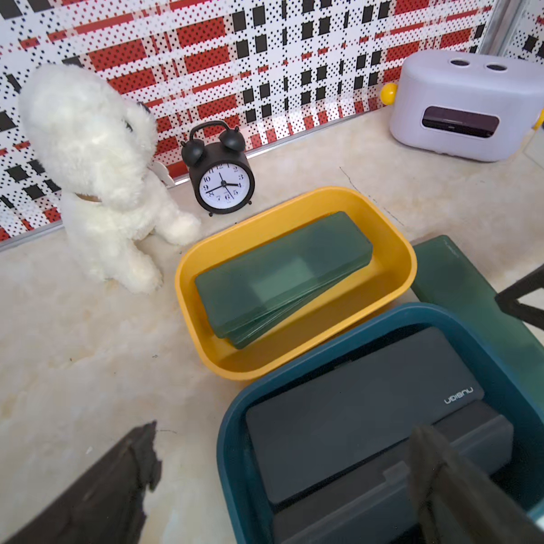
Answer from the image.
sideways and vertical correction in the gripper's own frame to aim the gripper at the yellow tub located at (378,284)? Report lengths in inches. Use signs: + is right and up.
[4.8, -3.8]
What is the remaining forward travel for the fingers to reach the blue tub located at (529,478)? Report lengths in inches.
3.3
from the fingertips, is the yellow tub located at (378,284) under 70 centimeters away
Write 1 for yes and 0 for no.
1
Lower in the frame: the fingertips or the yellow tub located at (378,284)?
the fingertips
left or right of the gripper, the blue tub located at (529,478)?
right
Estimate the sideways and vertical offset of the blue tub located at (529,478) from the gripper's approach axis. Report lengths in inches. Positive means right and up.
[7.9, -6.4]
